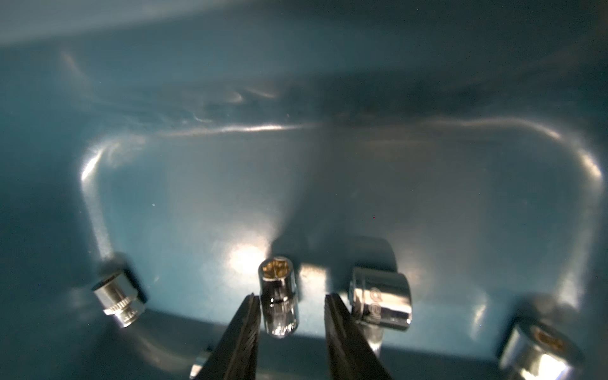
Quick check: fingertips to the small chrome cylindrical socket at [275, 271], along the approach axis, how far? 0.007 m
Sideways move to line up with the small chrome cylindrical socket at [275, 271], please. 0.010 m to the left
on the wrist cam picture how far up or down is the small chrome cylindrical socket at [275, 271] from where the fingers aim 0.015 m up
